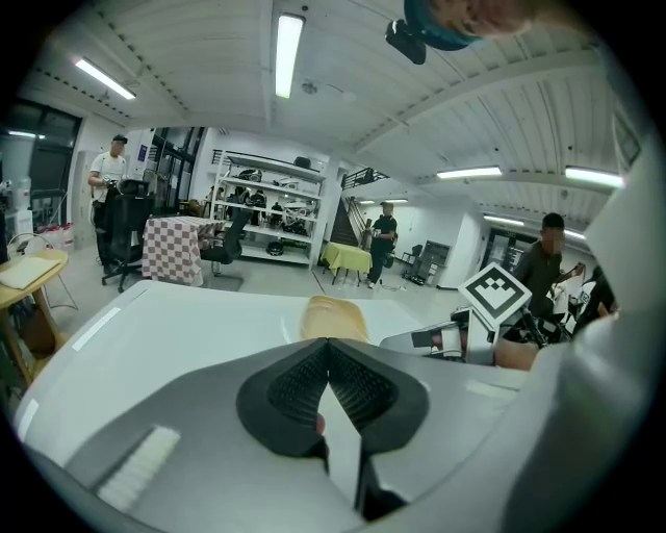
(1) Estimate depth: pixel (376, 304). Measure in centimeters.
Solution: It's 49.9 cm away.
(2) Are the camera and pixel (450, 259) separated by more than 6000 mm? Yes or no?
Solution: no
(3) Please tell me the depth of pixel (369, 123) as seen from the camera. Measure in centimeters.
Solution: Pixel (369, 123) sits about 219.6 cm away.
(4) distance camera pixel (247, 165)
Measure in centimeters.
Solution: Estimated at 259.3 cm.
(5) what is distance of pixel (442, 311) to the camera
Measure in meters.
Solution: Looks like 2.687 m.
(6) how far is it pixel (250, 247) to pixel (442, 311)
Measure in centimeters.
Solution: The distance is about 415.3 cm.
